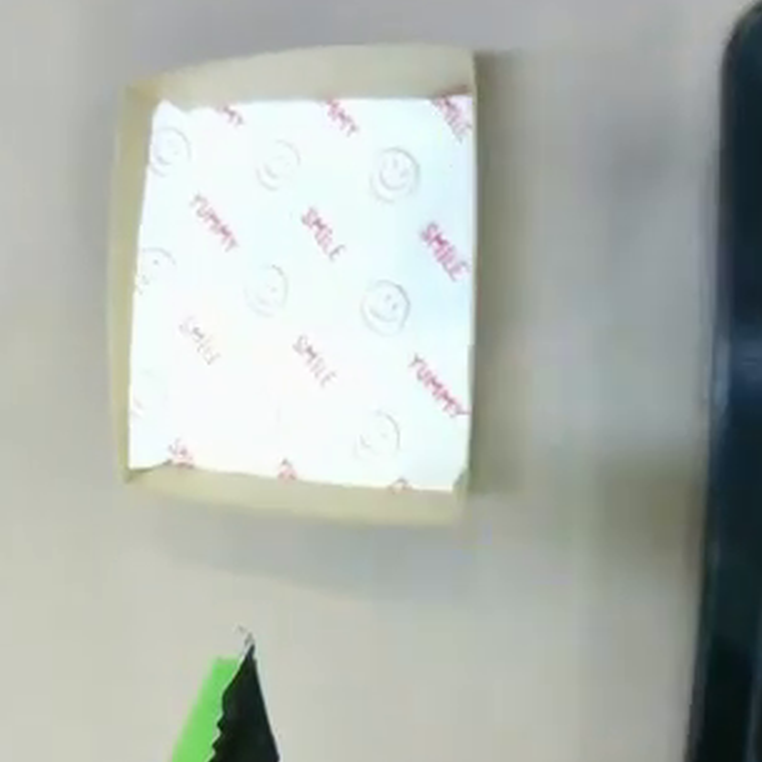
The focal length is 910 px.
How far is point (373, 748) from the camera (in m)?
0.319
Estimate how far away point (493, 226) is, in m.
0.279
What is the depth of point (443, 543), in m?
0.301
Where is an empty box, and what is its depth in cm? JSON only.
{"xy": [303, 283], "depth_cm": 29.7}
